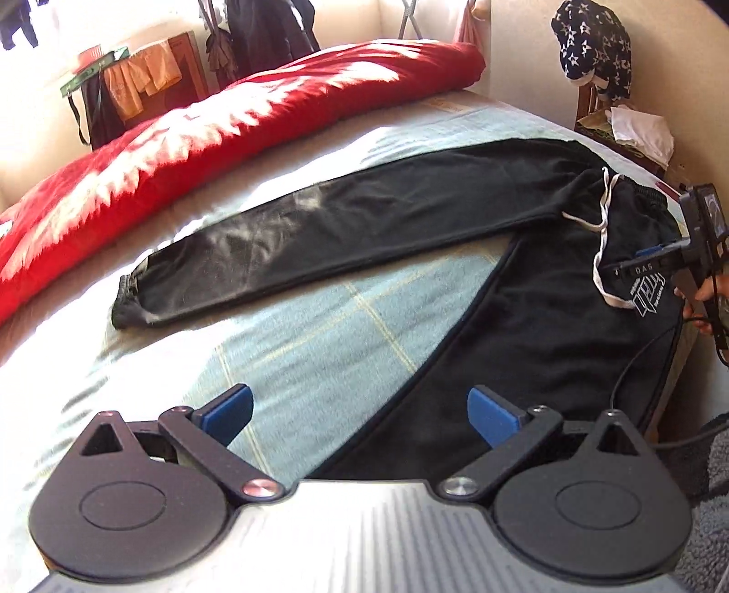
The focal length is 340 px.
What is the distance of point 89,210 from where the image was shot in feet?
1.588

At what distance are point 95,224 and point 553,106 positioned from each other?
198.1cm

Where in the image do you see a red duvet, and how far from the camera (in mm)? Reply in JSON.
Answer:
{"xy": [205, 119], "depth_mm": 628}

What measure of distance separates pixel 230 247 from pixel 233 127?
1.061 ft

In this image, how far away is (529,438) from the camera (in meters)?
0.078

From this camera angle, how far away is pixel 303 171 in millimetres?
575

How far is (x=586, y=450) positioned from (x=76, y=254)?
75.2 centimetres

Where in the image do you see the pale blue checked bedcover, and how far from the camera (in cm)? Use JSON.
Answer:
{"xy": [318, 329], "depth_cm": 34.9}

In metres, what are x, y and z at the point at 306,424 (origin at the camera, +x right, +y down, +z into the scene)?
(-0.049, 0.103, 0.287)

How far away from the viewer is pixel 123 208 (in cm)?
50.8

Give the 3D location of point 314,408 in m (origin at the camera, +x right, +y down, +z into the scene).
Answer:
(-0.043, 0.091, 0.296)

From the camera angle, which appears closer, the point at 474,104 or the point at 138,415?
the point at 138,415

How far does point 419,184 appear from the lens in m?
0.500

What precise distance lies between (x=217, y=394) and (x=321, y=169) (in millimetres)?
429

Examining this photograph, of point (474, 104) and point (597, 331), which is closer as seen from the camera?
point (597, 331)

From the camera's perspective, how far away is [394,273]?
1.269ft

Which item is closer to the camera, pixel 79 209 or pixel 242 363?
pixel 242 363

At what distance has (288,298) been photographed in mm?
383

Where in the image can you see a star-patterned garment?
(592, 41)

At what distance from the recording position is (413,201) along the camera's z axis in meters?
0.472
